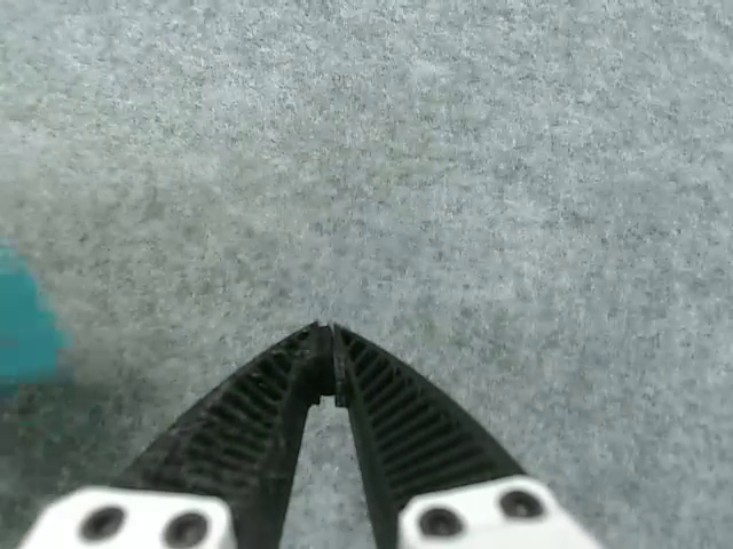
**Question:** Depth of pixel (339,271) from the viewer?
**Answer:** around 19.2 centimeters

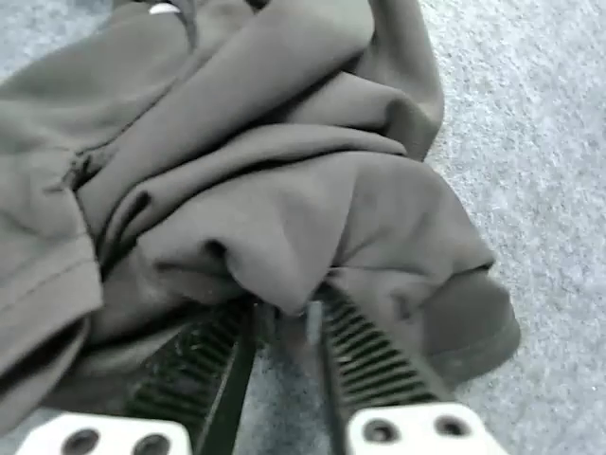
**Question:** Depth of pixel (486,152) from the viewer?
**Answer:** around 16.7 centimeters

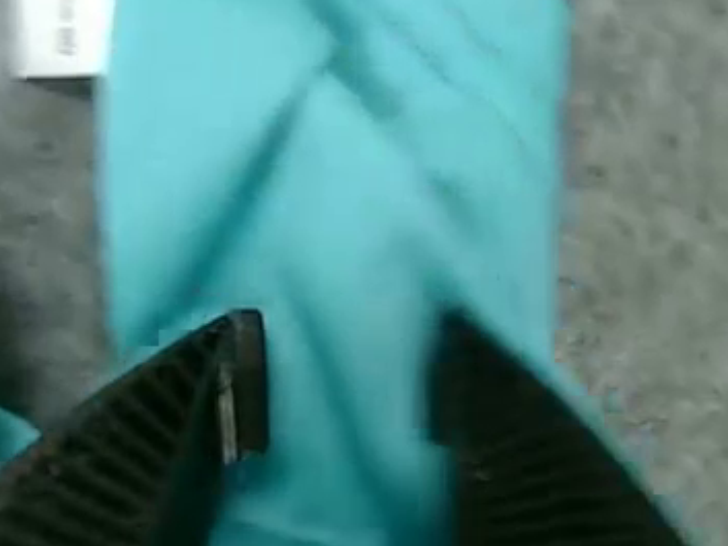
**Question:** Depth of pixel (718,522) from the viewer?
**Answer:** around 13.7 centimeters

